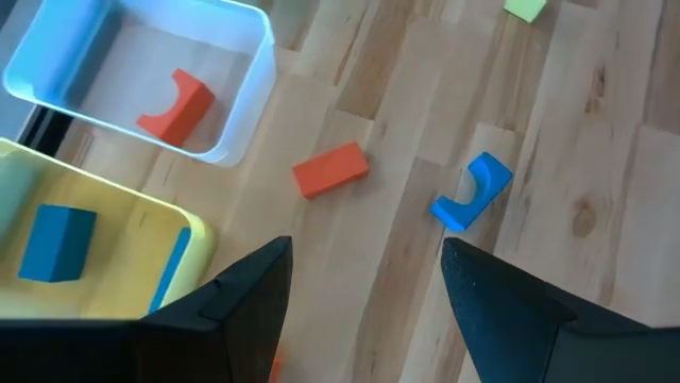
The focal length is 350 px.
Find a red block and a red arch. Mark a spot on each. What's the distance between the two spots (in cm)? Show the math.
Red block: pixel (332, 171), depth ≈ 29.1 cm
Red arch: pixel (175, 105), depth ≈ 29.0 cm
Gap in the image plane ≈ 14.4 cm
Depth gap = 29.1 - 29.0 = 0.1 cm
Distance = sqrt(gap in the image plane^2 + depth gap^2) = sqrt(14.4^2 + 0.1^2) = 14.4 cm
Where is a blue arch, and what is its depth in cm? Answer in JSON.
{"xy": [483, 200], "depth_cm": 26.7}
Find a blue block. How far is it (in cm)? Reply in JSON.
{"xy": [58, 244], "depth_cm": 27.5}
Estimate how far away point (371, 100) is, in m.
0.316
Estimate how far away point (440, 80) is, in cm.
31.7
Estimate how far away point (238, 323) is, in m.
0.064
